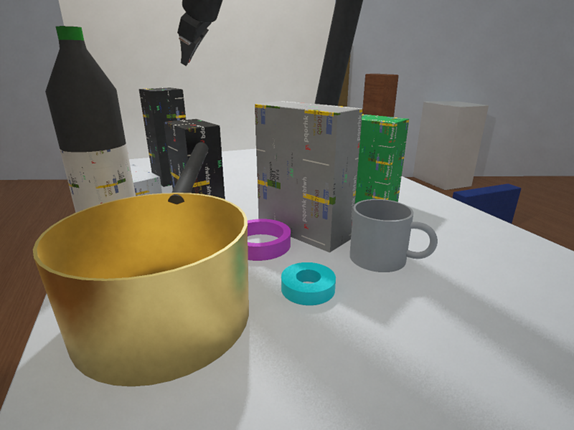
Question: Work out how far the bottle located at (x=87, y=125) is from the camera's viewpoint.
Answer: 48.0 centimeters.

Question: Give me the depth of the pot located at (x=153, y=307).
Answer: 29.3 centimeters.

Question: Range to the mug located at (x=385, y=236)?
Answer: 47.6 centimeters.

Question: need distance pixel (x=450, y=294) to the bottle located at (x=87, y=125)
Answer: 52.2 centimeters.

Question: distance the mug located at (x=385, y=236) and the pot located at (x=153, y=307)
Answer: 30.6 centimeters.

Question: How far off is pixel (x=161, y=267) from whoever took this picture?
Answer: 49.0 centimeters.

